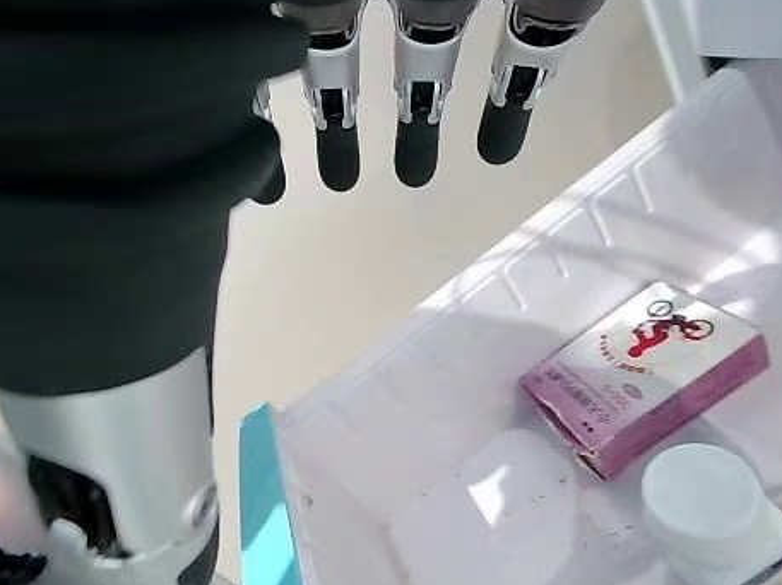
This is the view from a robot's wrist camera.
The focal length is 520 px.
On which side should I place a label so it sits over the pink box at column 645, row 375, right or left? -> right
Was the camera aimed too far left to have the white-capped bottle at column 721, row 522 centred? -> yes
